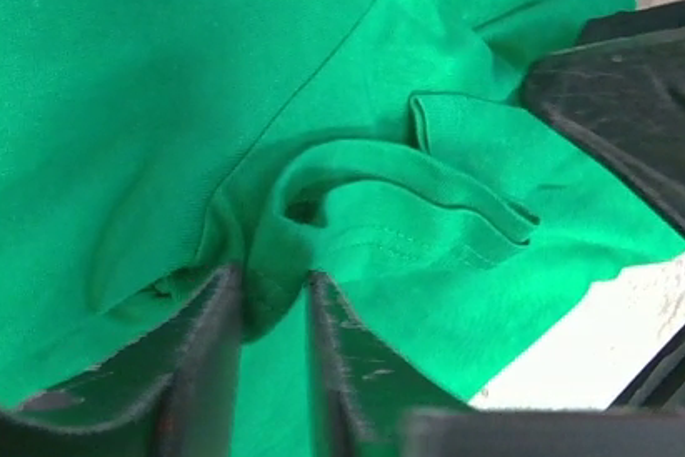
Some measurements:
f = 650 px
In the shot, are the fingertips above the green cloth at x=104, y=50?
No
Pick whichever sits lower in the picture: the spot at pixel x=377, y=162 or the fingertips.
The fingertips
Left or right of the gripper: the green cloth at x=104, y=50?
Left
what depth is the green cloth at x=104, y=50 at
About 14.6 cm
